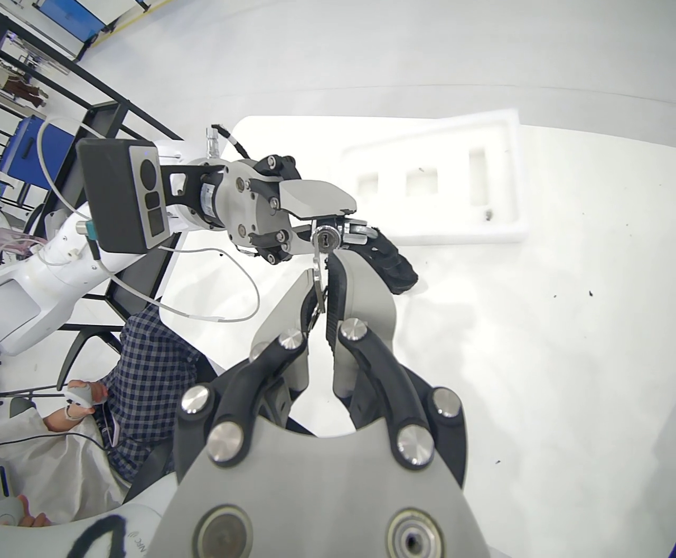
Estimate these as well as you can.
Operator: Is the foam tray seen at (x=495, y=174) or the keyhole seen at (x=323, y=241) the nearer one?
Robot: the keyhole
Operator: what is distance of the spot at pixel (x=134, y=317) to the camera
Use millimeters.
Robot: 621 millimeters
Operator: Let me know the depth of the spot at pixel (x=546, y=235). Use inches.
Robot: 13.6 inches
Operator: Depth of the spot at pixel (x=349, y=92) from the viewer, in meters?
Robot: 1.264 meters
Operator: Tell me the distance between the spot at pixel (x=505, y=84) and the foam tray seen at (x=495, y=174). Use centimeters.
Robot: 97.6 centimeters
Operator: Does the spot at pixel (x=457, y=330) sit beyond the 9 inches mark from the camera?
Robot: yes
